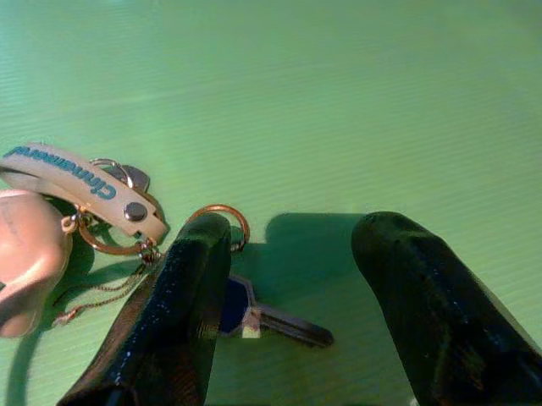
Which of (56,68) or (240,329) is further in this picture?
(56,68)

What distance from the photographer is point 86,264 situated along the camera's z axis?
0.121 m

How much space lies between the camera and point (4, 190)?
0.112 m

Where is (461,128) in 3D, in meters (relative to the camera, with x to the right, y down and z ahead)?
(0.095, -0.036, 0.171)

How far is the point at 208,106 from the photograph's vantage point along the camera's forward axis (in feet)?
0.537

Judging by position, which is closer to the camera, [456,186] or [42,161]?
[42,161]

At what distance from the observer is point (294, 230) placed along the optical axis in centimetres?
13.9

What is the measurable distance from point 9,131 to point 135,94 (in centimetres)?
5.6

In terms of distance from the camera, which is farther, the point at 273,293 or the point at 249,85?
the point at 249,85

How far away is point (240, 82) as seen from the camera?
17.2 cm

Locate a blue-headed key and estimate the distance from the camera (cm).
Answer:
[246,315], 11.0 cm

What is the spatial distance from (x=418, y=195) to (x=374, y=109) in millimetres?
49

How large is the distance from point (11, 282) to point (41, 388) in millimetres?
35

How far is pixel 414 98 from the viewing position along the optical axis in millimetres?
177

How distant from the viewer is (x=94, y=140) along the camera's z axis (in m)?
0.151

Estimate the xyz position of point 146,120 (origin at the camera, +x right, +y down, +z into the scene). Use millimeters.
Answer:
(-57, -37, 158)

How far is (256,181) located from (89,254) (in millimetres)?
70

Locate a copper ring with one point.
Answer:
(245, 225)

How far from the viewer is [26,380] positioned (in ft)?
0.345
